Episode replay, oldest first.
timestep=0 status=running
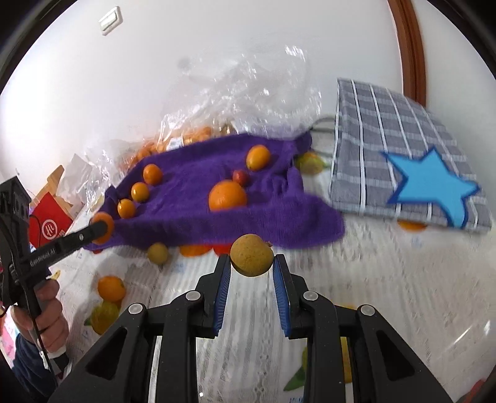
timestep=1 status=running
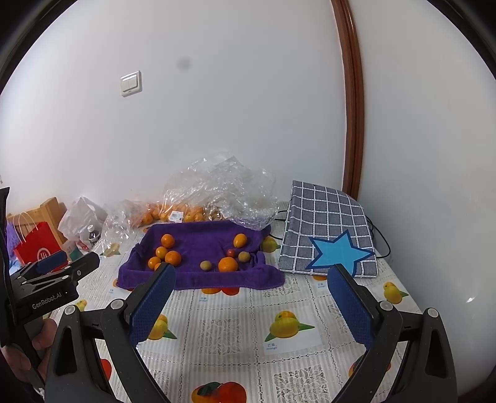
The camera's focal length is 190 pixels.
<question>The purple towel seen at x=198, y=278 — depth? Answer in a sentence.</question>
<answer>Measured from the camera, the purple towel seen at x=198, y=278 is 37.3 cm away.</answer>
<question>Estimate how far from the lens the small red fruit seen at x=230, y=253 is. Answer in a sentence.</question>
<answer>In this image, the depth of the small red fruit seen at x=230, y=253 is roughly 45.2 cm.</answer>
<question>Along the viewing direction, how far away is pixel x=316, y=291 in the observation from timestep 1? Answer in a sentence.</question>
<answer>Looking through the camera, pixel x=316, y=291 in the observation from timestep 1 is about 35.3 cm away.</answer>
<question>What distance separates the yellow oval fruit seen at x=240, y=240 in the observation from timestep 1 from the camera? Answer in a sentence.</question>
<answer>The yellow oval fruit seen at x=240, y=240 in the observation from timestep 1 appears at a camera distance of 48.5 cm.</answer>
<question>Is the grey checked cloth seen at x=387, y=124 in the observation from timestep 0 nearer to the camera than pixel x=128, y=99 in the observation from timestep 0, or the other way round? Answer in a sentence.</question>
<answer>Depth-wise, of pixel x=128, y=99 in the observation from timestep 0 and the grey checked cloth seen at x=387, y=124 in the observation from timestep 0, the nearer is the grey checked cloth seen at x=387, y=124 in the observation from timestep 0.</answer>
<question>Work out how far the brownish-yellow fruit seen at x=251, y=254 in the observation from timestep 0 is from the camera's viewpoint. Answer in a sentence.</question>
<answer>The brownish-yellow fruit seen at x=251, y=254 in the observation from timestep 0 lies at roughly 11.0 cm from the camera.</answer>
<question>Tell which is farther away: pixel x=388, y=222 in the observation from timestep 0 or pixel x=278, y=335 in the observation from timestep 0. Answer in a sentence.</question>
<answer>Between pixel x=388, y=222 in the observation from timestep 0 and pixel x=278, y=335 in the observation from timestep 0, the one lying at greater depth is pixel x=388, y=222 in the observation from timestep 0.</answer>
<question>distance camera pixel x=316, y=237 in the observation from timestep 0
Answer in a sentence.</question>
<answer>The camera sees pixel x=316, y=237 in the observation from timestep 0 at a depth of 16.7 cm.</answer>
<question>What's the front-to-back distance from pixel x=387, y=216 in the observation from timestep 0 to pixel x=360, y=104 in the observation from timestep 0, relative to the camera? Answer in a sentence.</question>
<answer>The camera's distance to pixel x=360, y=104 in the observation from timestep 0 is greater than its distance to pixel x=387, y=216 in the observation from timestep 0 by 10.3 cm.</answer>
